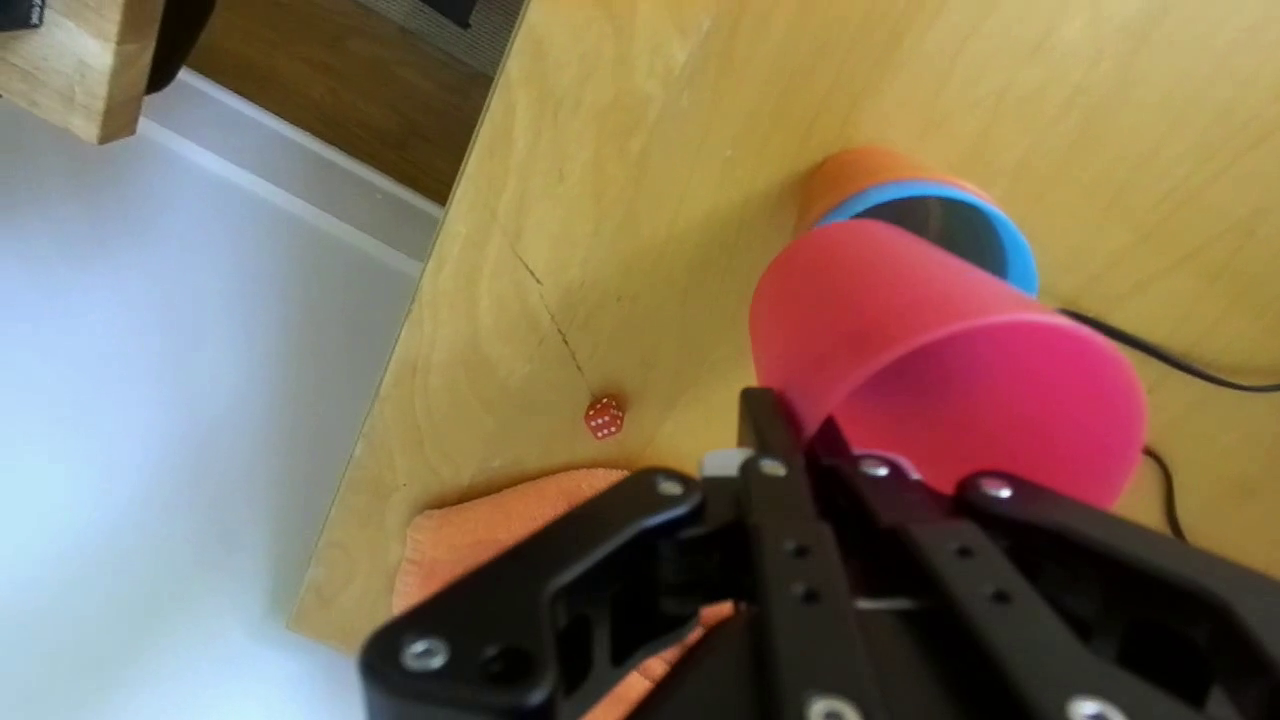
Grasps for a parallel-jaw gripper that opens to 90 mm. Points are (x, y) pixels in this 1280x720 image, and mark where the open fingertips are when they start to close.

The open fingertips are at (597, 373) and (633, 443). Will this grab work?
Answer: Yes

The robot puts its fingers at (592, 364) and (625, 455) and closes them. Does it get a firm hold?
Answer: Yes

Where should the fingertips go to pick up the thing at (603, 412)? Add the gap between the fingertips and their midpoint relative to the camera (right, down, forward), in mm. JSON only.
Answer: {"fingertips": [[567, 401], [643, 422]], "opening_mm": 42, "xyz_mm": [-21, 26, 388]}

